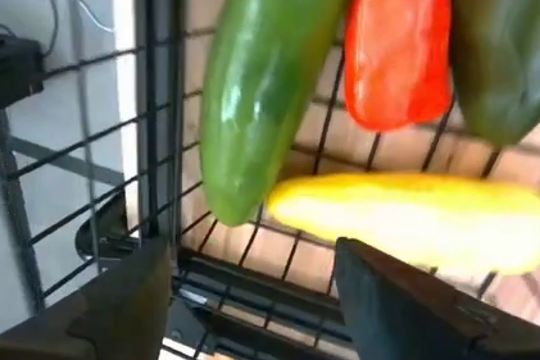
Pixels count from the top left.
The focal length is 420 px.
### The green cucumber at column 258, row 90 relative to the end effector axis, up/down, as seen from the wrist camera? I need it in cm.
3.2cm up

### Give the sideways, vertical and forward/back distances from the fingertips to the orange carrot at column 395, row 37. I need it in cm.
5.3cm to the right, 5.3cm up and 5.7cm forward

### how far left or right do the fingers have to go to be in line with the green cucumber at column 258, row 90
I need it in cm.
0.7cm to the right

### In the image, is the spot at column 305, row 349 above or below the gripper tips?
below

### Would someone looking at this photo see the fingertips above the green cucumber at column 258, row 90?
no

